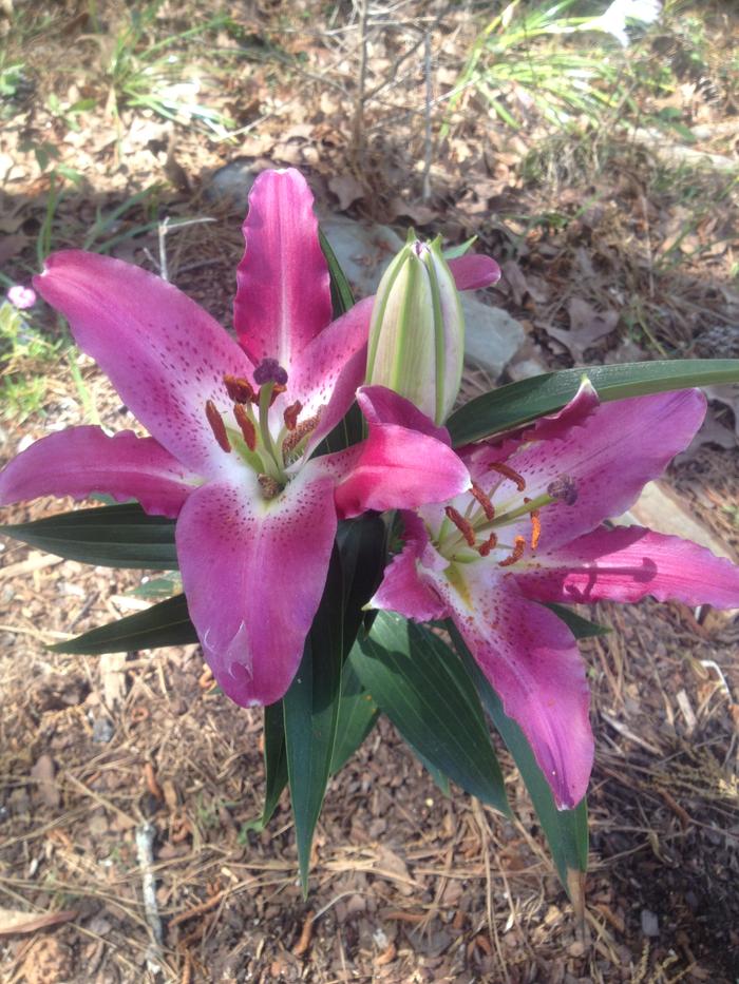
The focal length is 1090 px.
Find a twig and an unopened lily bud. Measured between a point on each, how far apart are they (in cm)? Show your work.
Twig: at (427, 119), depth ≈ 94.0 cm
Unopened lily bud: at (418, 329), depth ≈ 37.4 cm
Difference in the image plane ≈ 26.8 cm
Depth difference = 94.0 − 37.4 = 56.6 cm
Total distance = √(difference in the image plane² + depth difference²) = √(26.8² + 56.6²) = 62.6 cm
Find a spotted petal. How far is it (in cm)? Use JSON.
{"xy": [257, 578], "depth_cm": 37.3}
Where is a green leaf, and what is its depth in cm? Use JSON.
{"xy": [314, 712], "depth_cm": 42.7}
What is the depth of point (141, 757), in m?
0.657
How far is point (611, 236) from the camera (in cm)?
103.2
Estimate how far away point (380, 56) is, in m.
1.165
